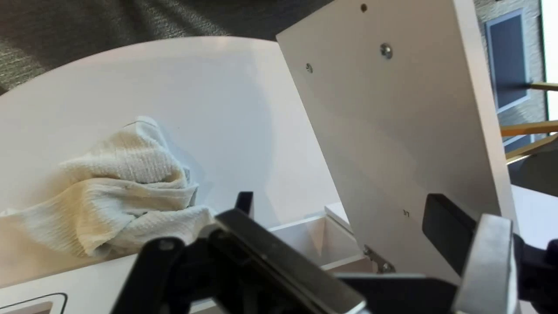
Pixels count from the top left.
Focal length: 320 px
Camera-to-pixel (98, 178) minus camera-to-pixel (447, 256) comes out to twenty-two centimetres.
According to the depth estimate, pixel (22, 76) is ninety-five centimetres from the camera.
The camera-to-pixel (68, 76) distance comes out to thirty-seven centimetres.
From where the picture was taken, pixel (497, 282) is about eight centimetres away.
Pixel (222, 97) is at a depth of forty-four centimetres.
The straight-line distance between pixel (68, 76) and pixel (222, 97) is eighteen centimetres.
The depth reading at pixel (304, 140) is forty-nine centimetres.
